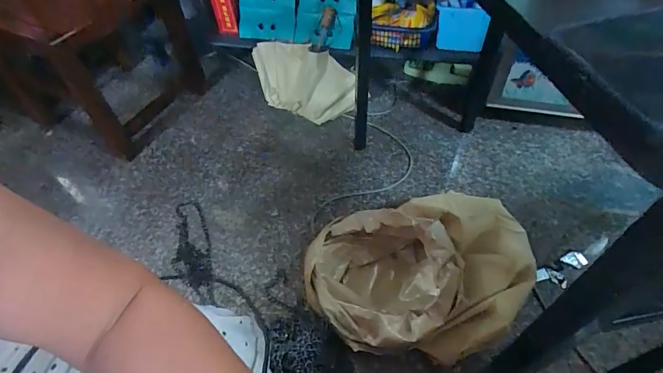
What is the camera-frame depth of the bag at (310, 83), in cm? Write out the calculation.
Opposite edges: (252, 58), (355, 99)
True size across the line of sight ≈ 35.6 cm
Apparent size = √((355 - 252)² + (99 - 58)²) = 111 px
Focal length ≈ 380 px
Distance from the camera = focal length × true size / apparent size = 380 × 35.6 / 111 = 121.9 cm
